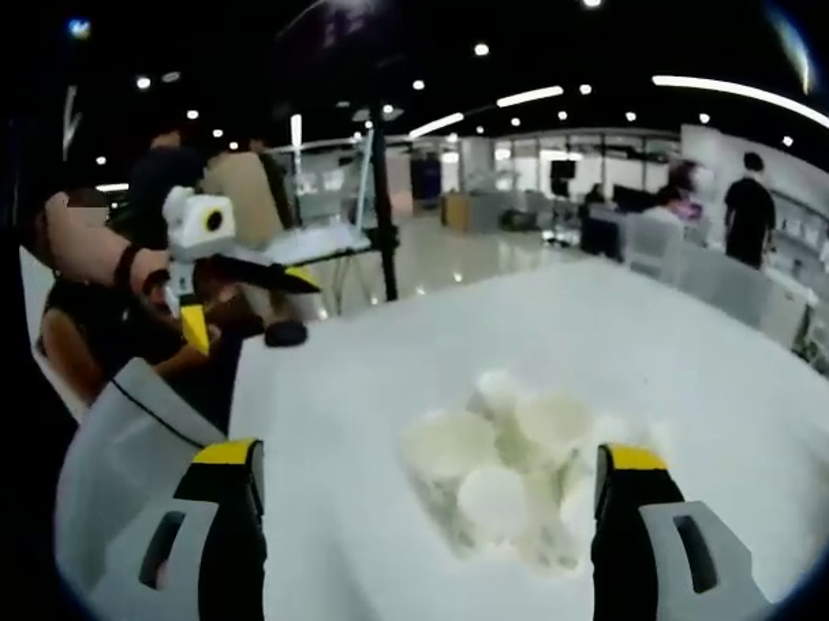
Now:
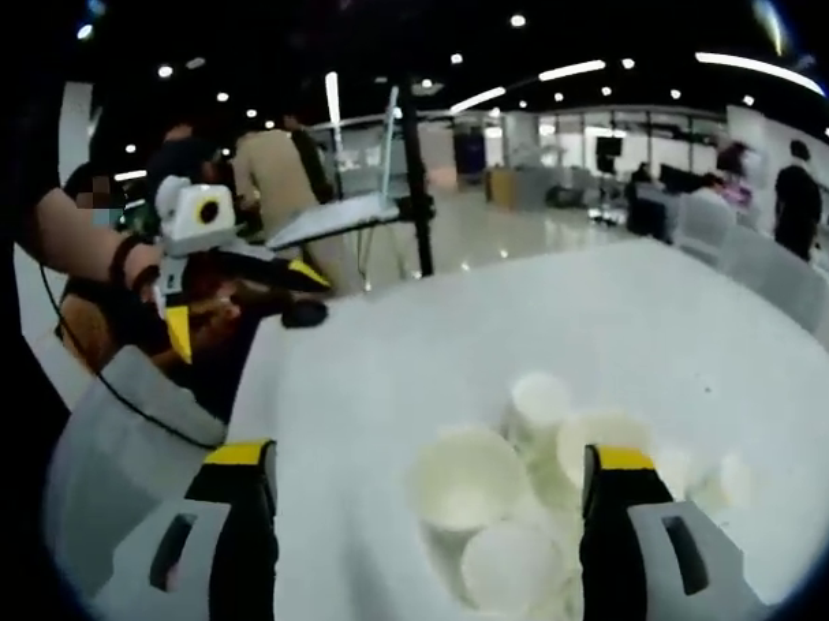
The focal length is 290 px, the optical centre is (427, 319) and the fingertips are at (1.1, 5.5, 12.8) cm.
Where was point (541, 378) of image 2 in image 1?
[501, 375]
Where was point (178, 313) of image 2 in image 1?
[193, 311]
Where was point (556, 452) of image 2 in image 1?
[517, 425]
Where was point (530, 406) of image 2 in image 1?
[492, 392]
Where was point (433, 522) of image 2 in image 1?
[427, 475]
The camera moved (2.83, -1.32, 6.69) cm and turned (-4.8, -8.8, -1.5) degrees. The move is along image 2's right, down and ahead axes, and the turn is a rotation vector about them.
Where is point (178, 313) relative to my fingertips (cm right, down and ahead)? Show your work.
In image 1: (193, 311)
Lens distortion: too large to triangulate
Depth ≈ 15.2 cm
Right of the camera ≈ -18.1 cm
Down from the camera ≈ -0.5 cm
Offset = (right, down, depth) − fingertips = (-18.1, -0.5, 15.2) − (1.1, 5.5, 12.8) = (-19.2, -6.0, 2.4) cm
Between the fingers? no
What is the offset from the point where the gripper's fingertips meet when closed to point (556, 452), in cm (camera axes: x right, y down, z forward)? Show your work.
In image 1: (517, 425)
Lens distortion: too large to triangulate
Depth ≈ 16.1 cm
Right of the camera ≈ 8.4 cm
Down from the camera ≈ 8.7 cm
Offset = (right, down, depth) − fingertips = (8.4, 8.7, 16.1) − (1.1, 5.5, 12.8) = (7.3, 3.2, 3.3) cm
Between the fingers? no
